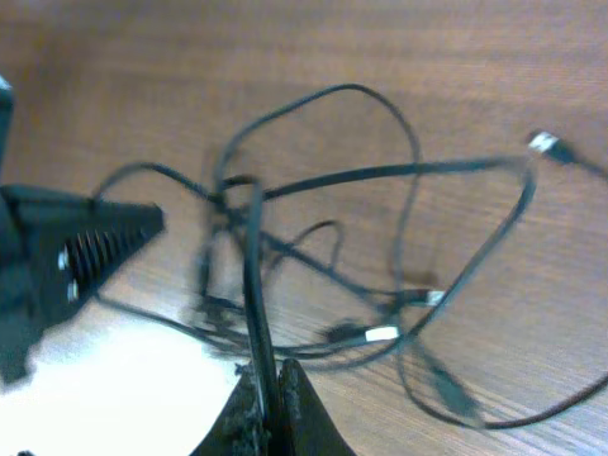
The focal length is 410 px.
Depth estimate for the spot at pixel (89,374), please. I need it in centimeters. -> 55.2 centimeters.
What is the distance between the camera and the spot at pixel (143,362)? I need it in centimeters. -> 51.1 centimeters.
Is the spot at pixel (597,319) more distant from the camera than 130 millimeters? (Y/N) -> Y.
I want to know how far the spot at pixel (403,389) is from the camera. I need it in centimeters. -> 37.7 centimeters.
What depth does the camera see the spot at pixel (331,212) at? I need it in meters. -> 0.417 meters.
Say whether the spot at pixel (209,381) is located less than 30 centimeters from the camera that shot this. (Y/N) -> N.
